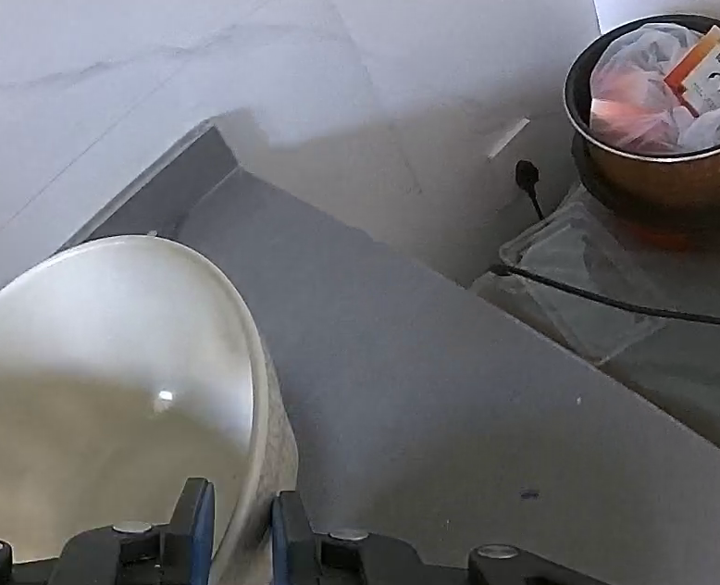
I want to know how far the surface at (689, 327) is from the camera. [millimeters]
582 mm.
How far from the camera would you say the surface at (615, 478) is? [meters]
0.299 m.
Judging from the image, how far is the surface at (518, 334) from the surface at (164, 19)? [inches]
13.8 in.
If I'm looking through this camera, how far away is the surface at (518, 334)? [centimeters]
36.9 cm.
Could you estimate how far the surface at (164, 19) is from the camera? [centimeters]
48.8 cm.
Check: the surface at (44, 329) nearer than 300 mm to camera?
Yes.
